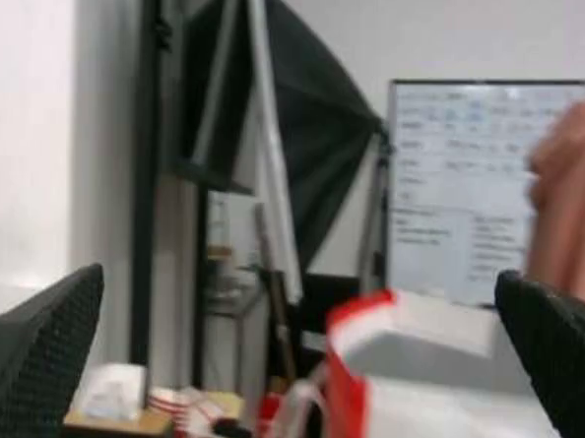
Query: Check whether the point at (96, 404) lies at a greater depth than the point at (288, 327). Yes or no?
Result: no
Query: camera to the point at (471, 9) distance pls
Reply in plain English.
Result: 284 centimetres from the camera.
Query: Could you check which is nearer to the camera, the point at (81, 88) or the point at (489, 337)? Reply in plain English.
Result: The point at (489, 337) is closest.
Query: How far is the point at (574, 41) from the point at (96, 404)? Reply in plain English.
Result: It comes to 295 centimetres.
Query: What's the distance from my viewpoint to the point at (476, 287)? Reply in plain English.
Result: Roughly 261 centimetres.
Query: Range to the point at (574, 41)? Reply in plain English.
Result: Approximately 281 centimetres.
